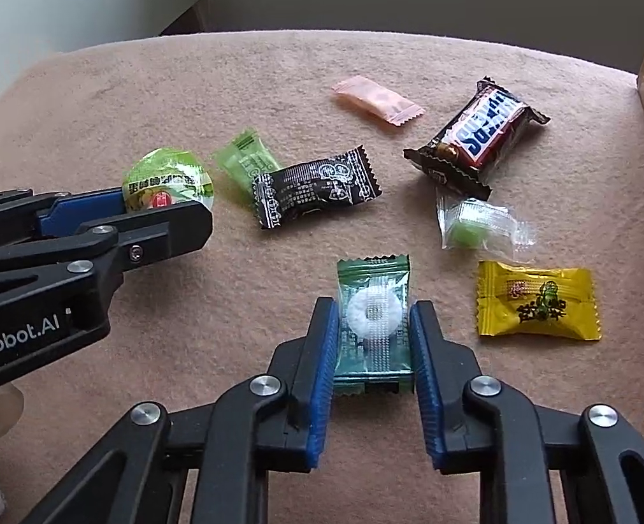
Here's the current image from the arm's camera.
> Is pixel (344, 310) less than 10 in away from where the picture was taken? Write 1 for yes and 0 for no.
1
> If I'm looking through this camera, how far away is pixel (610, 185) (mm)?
142 mm
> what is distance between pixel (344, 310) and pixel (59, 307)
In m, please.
0.086 m
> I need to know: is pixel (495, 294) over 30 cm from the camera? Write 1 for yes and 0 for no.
0
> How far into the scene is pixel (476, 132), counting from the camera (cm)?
14.5 cm
